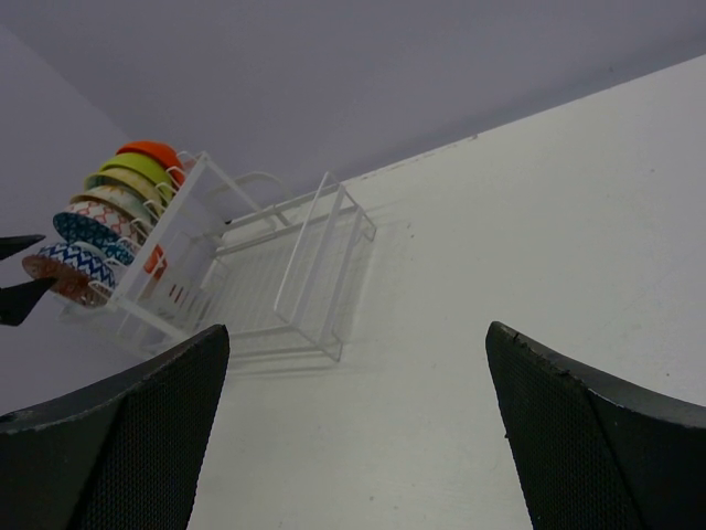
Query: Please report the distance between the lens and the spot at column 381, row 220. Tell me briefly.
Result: The depth of the spot at column 381, row 220 is 74.9 centimetres.
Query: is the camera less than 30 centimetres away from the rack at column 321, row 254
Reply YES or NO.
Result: NO
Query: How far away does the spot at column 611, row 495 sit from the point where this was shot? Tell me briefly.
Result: The spot at column 611, row 495 lies at roughly 7.6 centimetres from the camera.
